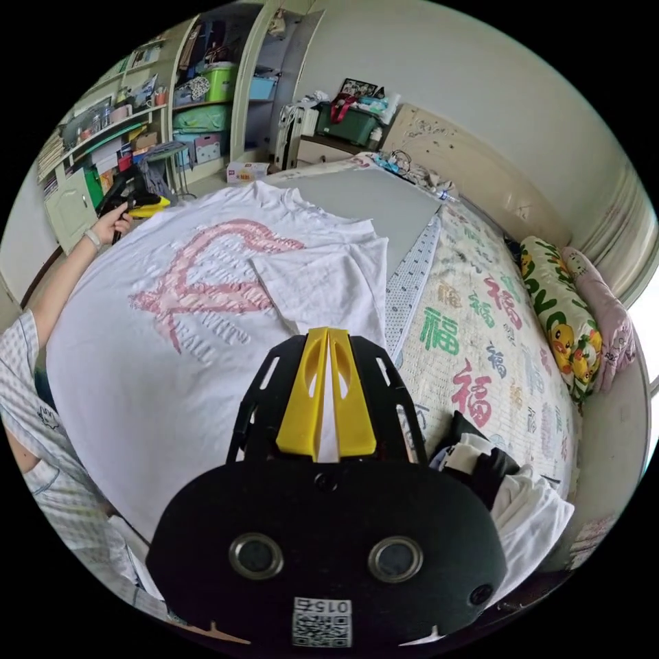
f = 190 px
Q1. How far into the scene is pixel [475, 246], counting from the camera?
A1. About 88.8 cm.

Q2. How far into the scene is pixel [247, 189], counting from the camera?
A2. About 51.4 cm.

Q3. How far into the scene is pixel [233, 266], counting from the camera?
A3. About 35.9 cm.

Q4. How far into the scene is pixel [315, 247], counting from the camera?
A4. About 44.4 cm.

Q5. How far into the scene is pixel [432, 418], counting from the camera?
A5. About 32.1 cm.

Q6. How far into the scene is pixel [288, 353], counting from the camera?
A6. About 9.7 cm.

